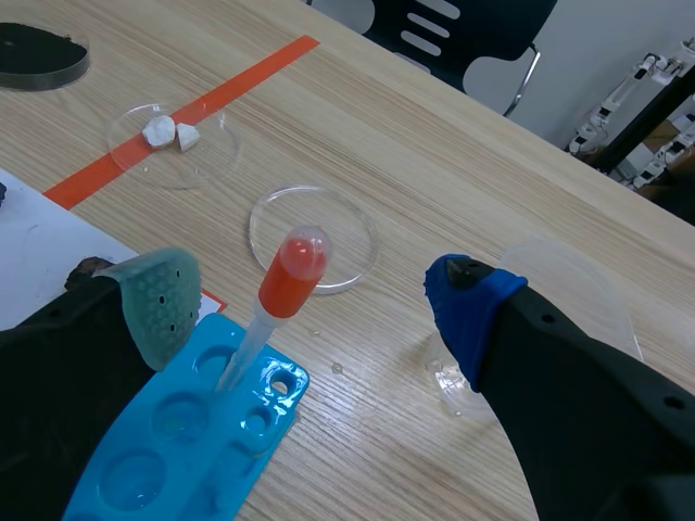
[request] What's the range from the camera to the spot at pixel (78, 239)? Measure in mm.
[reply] It's about 247 millimeters away.
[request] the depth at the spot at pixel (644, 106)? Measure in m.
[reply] The depth is 1.421 meters.
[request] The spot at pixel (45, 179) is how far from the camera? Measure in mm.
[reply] About 264 millimeters from the camera.
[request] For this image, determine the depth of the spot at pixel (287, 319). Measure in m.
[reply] The spot at pixel (287, 319) sits about 0.113 meters away.
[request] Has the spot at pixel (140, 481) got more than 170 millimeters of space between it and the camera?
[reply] no
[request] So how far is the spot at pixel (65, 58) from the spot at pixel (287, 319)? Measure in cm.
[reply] About 34.4 centimeters apart.
